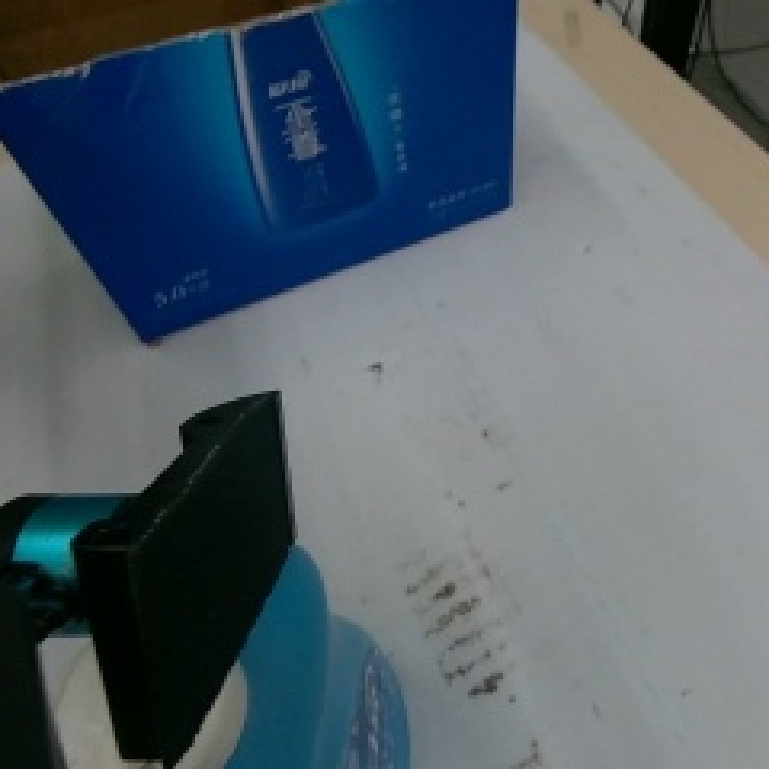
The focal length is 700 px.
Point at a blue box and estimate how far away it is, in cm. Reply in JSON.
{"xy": [248, 148], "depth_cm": 34.5}
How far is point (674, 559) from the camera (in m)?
0.329
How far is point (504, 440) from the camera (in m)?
0.368
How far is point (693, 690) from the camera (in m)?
0.297
